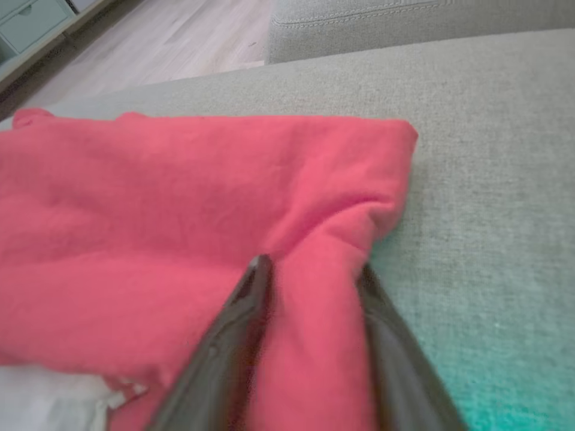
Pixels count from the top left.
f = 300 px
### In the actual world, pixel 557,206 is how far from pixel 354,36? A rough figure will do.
~14 inches

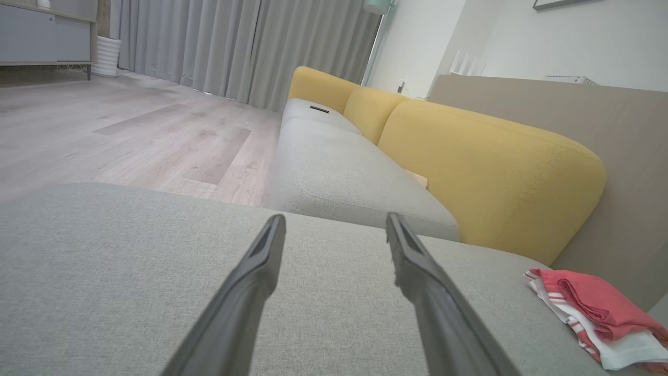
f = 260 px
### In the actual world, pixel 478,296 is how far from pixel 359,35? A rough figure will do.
~148 inches

